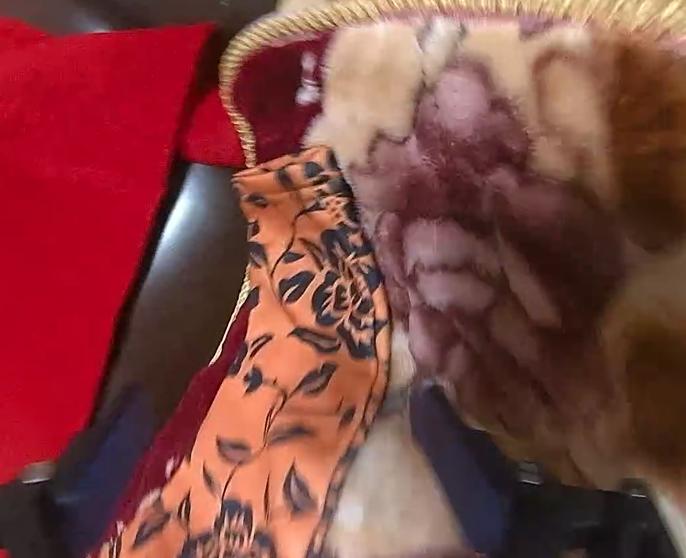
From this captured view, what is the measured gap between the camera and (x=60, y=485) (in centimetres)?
6.1

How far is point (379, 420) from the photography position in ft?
0.587

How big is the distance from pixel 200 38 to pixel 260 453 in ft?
1.056

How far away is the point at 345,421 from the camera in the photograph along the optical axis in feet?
0.622

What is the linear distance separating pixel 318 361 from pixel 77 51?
35.7 centimetres

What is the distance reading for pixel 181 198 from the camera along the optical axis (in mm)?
310

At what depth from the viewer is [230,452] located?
0.734 ft

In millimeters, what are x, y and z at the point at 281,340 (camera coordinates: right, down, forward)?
(-36, 36, 238)

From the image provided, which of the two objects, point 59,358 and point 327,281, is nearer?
point 327,281

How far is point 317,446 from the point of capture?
191 mm

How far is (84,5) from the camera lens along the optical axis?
0.309m

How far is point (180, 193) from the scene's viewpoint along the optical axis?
309 millimetres

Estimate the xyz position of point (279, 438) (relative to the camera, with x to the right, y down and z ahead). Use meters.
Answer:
(-0.032, 0.086, 0.210)

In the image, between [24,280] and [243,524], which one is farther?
[24,280]

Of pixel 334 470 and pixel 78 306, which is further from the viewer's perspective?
pixel 78 306

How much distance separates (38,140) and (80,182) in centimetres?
7.2

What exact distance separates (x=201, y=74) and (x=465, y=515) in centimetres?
34.4

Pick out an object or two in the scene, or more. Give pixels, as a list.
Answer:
- plush blanket (540,238)
